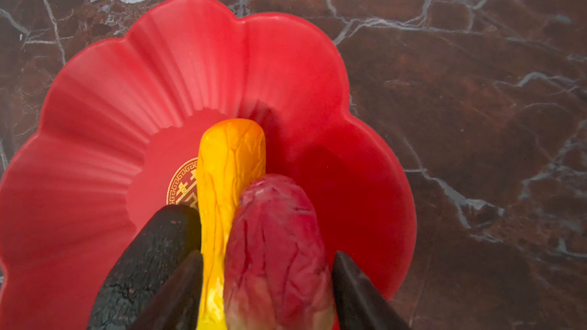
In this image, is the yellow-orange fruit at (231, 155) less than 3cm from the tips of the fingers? No
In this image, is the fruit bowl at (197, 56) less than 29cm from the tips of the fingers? Yes
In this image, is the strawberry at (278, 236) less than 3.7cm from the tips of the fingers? Yes
